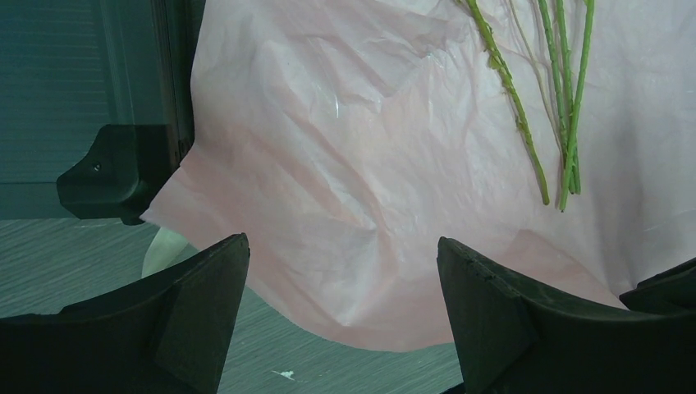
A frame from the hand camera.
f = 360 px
From the lens, the spot at x=649, y=49 is about thirty-one centimetres away.
From the lens, the spot at x=532, y=53 is about thirty centimetres away.
From the lens, the spot at x=230, y=301 is about twelve centimetres away.
